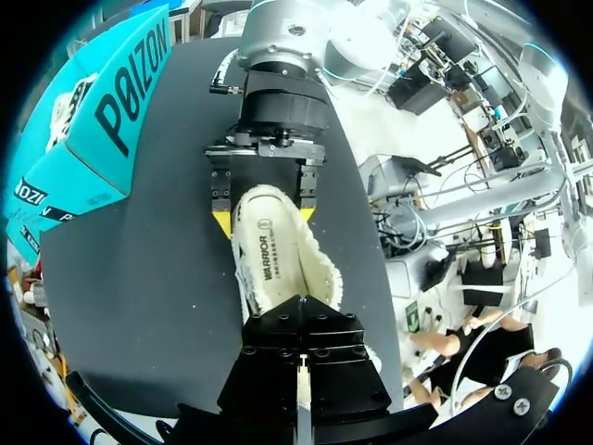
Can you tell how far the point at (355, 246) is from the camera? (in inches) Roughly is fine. 12 inches
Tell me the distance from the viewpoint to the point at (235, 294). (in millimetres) 227 millimetres
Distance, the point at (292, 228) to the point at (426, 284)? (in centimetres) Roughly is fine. 96 centimetres
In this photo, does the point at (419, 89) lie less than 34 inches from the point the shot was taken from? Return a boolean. false
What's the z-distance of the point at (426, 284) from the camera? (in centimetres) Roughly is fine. 85 centimetres
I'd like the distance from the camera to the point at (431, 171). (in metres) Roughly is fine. 0.84 metres
